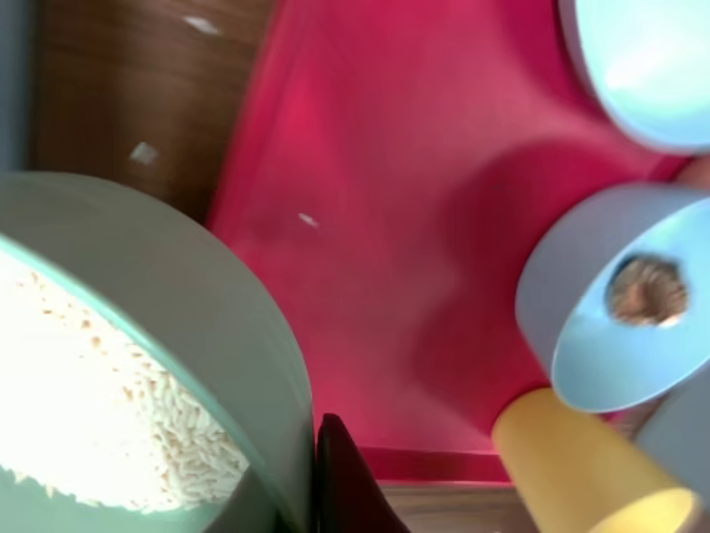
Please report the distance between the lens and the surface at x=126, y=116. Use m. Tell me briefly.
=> Close to 0.157 m.
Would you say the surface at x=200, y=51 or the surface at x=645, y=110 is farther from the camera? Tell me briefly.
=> The surface at x=645, y=110 lies farther out.
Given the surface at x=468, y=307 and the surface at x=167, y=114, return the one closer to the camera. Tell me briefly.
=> The surface at x=167, y=114.
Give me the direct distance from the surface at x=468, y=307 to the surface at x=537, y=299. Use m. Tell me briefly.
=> I'd say 0.036 m.
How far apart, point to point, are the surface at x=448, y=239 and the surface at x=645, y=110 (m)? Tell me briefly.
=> My estimate is 0.100 m.
